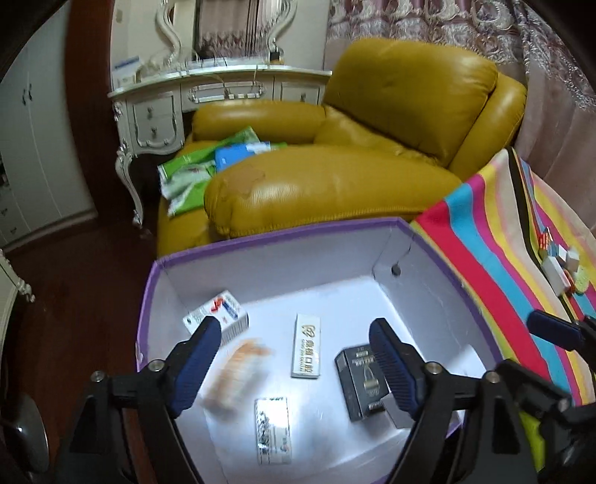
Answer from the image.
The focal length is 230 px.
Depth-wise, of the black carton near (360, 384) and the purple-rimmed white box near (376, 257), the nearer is the black carton.
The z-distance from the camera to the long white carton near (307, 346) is 26 centimeters.
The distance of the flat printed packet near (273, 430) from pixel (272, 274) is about 18 centimeters.
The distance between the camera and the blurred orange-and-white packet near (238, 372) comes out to 22 centimeters.
